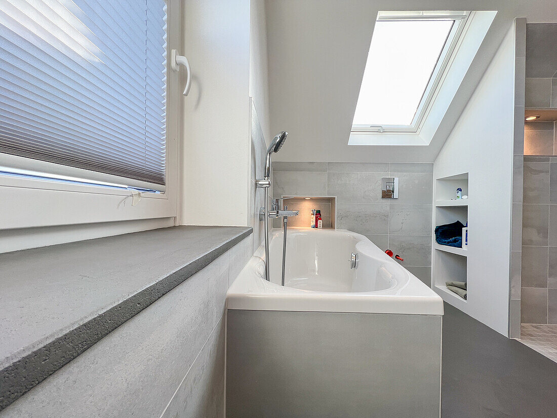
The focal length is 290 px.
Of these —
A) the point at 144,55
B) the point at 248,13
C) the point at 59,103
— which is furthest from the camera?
the point at 248,13

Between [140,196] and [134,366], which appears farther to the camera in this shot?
[140,196]

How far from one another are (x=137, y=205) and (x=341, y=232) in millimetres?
1868

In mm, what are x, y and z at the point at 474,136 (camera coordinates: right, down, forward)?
(1470, -546, 2193)

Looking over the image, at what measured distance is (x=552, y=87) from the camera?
1935mm

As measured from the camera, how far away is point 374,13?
185 centimetres

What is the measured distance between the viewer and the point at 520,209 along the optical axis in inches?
70.8

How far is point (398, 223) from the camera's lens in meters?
2.87

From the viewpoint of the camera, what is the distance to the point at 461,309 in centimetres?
234

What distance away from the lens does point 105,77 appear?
0.71 metres

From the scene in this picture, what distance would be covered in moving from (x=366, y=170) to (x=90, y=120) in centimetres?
257

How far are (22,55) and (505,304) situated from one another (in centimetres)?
247

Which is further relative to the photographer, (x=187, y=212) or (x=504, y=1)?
(x=504, y=1)

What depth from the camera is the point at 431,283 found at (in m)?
2.85

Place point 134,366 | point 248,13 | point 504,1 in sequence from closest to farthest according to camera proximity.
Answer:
point 134,366, point 248,13, point 504,1

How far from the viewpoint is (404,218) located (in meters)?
2.87

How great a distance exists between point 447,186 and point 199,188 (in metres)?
2.50

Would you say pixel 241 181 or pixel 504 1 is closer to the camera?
pixel 241 181

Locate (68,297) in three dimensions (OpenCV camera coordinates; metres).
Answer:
(-0.20, 0.08, 0.28)

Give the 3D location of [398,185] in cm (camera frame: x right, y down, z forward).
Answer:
(117, -23, 286)

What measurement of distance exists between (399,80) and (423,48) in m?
0.29

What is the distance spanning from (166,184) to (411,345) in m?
0.95

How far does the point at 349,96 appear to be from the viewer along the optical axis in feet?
7.64
